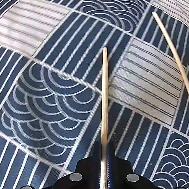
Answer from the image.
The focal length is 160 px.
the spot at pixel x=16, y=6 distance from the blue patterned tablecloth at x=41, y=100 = 12.2 centimetres
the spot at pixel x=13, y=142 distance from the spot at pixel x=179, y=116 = 15.3 centimetres
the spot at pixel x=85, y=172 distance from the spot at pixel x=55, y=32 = 12.8 centimetres
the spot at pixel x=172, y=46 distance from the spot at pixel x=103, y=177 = 15.2 centimetres
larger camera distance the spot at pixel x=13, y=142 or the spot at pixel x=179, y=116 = The spot at pixel x=179, y=116
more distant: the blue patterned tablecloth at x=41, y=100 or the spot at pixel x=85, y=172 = The blue patterned tablecloth at x=41, y=100
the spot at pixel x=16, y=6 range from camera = 15.0 centimetres
